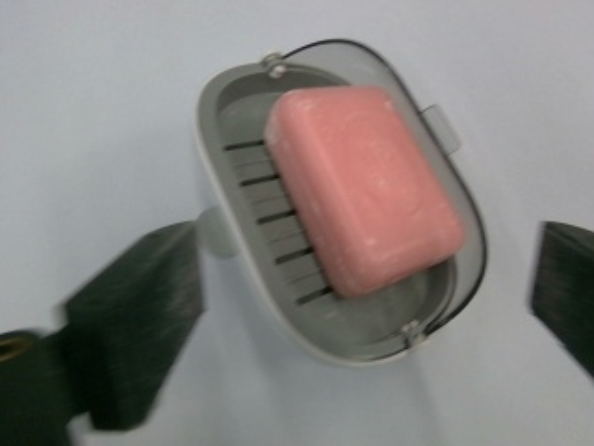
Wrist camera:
The white sheet located at x=64, y=103 appears at a camera distance of 22.8 cm.
In this image, the depth of the spot at pixel x=359, y=385 is roughly 17.7 cm.
Seen from the camera, the spot at pixel x=468, y=285 lies at a depth of 18.4 cm.
The spot at pixel x=271, y=367 lies at roughly 18.2 cm from the camera.
The vector from the spot at pixel x=359, y=385 to the white sheet located at x=64, y=103 has a length of 21.1 cm.
From the spot at pixel x=260, y=34 to the spot at pixel x=271, y=367 it is 17.9 cm.
Judging by eye, the spot at pixel x=260, y=34 is 23.2 cm from the camera.
Seen from the camera, the spot at pixel x=175, y=56 lies at a depth of 23.2 cm.
